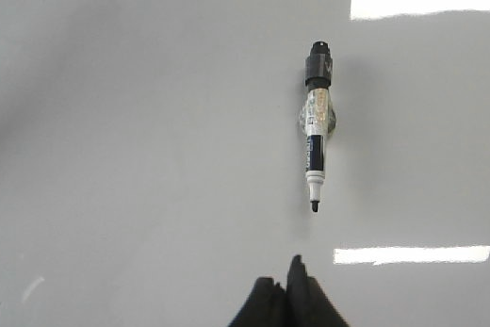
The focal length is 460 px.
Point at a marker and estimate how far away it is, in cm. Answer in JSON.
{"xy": [318, 117], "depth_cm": 34.7}
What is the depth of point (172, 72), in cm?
39.5
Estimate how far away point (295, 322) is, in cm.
10.4
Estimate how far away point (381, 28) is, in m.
0.39
